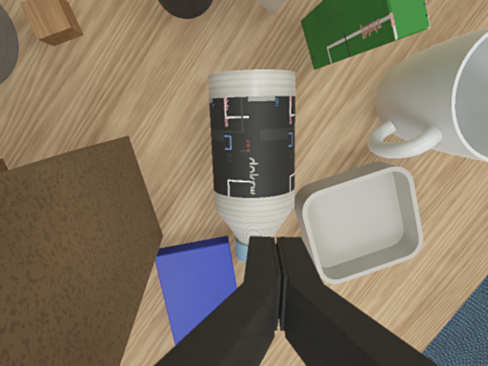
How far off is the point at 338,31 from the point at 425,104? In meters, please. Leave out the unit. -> 0.07
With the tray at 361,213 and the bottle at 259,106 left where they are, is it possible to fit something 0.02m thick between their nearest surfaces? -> No
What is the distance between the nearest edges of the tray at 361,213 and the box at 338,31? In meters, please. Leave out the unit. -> 0.09
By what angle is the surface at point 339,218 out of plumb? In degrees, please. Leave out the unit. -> 90
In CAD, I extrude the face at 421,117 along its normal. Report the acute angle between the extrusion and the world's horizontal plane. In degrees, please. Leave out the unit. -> 2
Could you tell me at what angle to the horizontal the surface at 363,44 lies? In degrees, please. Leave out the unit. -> 90
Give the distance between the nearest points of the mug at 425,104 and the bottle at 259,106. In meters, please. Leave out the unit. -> 0.05
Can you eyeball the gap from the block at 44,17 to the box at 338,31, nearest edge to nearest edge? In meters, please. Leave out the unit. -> 0.16
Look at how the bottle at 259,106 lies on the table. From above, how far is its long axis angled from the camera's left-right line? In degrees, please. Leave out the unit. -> 88
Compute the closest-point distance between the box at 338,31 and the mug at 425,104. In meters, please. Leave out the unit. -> 0.03
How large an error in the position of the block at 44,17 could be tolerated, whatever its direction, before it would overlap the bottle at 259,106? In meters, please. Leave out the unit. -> 0.09
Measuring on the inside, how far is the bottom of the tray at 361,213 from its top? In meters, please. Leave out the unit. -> 0.02
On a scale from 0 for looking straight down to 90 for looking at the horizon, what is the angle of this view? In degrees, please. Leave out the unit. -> 14
